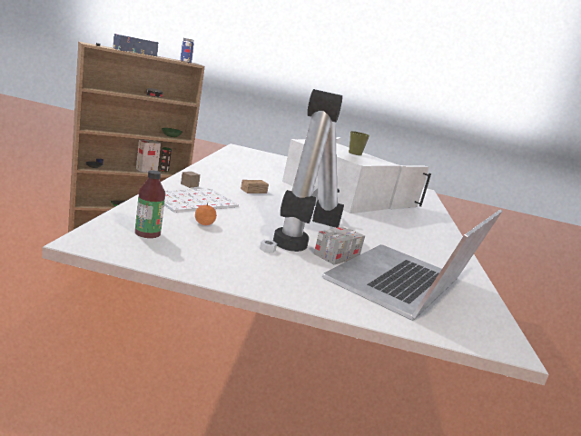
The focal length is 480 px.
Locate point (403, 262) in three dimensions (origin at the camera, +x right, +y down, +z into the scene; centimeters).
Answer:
(31.7, 12.6, 133.4)

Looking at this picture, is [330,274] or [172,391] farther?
[172,391]

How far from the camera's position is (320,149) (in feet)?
4.194

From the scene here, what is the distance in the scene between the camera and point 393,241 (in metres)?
1.537

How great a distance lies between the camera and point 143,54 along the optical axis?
244.1 centimetres

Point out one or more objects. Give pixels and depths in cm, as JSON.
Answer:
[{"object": "cup", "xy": [358, 143], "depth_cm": 184.8}, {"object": "laptop", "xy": [406, 273], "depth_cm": 126.2}, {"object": "bottle", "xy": [150, 207], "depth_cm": 115.2}, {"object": "book", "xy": [195, 199], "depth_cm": 150.6}]

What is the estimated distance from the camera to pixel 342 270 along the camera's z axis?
120.3 centimetres

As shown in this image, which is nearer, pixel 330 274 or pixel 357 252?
pixel 330 274

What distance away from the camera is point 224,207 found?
4.950 feet

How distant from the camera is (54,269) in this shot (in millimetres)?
2310

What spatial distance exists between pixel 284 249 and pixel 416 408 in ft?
3.341

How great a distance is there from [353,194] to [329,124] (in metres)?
0.478

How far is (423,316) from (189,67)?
2.109 metres

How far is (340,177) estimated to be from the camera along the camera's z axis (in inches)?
68.95

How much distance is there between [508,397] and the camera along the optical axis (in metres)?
2.062

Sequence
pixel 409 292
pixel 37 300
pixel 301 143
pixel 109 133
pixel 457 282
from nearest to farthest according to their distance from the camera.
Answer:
pixel 409 292
pixel 457 282
pixel 301 143
pixel 37 300
pixel 109 133

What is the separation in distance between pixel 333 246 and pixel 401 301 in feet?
0.776

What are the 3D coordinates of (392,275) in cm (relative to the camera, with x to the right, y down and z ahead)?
(26.5, 14.9, 123.2)
